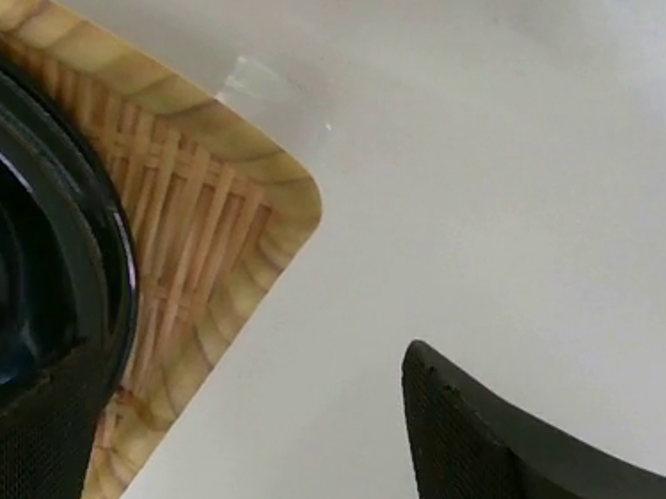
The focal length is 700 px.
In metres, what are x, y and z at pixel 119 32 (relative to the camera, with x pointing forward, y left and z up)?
(0.164, 0.051, 0.052)

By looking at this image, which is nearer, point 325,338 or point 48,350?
point 48,350

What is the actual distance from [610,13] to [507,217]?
0.249ft

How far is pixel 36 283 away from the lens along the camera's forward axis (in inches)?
6.32

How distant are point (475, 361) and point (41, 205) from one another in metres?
0.201

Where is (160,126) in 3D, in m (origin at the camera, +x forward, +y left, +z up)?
(0.151, 0.038, 0.027)

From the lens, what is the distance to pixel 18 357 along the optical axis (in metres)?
0.168

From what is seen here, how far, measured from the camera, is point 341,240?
233 mm

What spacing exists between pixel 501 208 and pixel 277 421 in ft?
0.379

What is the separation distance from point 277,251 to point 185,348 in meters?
0.036

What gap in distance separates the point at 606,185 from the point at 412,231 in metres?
0.085

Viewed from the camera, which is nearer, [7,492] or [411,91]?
[7,492]

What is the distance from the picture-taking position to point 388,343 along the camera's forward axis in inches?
10.65

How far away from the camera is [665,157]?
279 mm

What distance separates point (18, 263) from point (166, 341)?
0.133ft

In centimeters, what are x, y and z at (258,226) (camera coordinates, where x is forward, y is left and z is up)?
(16.5, 1.8, 0.5)

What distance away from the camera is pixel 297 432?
0.274 metres

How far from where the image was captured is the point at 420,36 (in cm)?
20.6

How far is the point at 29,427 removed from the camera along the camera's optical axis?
3.98 inches

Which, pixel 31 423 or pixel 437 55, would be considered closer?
pixel 31 423

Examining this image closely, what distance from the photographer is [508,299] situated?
28.8 cm

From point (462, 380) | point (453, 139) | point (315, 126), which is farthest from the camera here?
point (453, 139)

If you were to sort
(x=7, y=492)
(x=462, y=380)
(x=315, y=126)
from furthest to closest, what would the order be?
(x=315, y=126), (x=462, y=380), (x=7, y=492)
